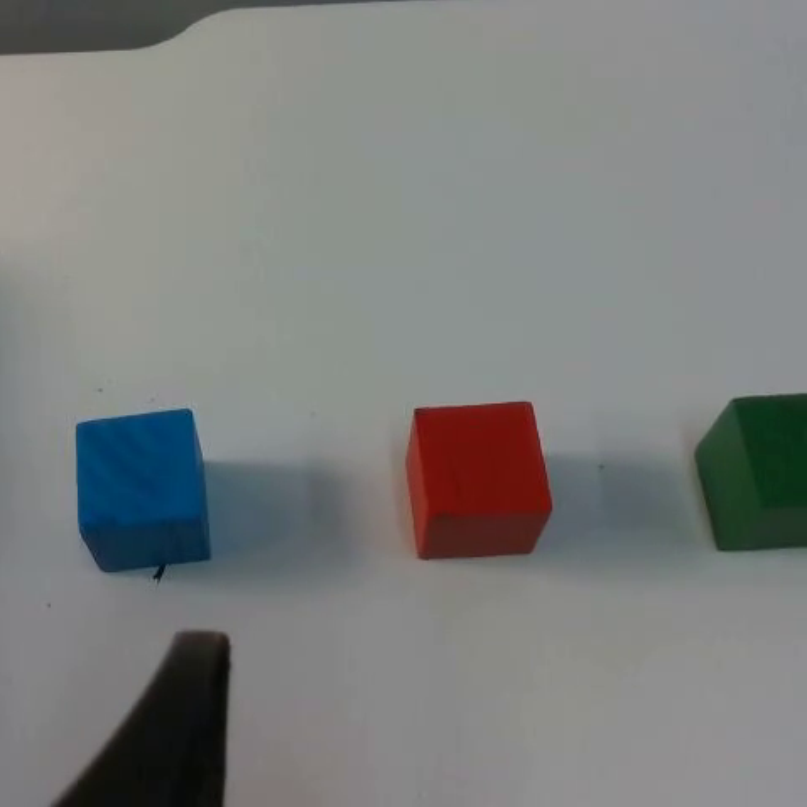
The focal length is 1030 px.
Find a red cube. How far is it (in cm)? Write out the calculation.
Pixel: (478, 478)
Opposite edges: (474, 406), (483, 556)
Size in pixels = √((483 - 474)² + (556 - 406)²) = 150 px
True size ≈ 6.3 cm
Distance = focal length · true size / size in pixels = 1030 · 6.3 / 150 = 43.3 cm
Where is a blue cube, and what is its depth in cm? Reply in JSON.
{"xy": [142, 488], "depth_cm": 40.1}
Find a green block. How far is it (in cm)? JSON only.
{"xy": [757, 471], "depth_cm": 39.3}
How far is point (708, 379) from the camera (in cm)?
46.7
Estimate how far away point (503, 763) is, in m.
0.393
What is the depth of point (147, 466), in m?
0.405
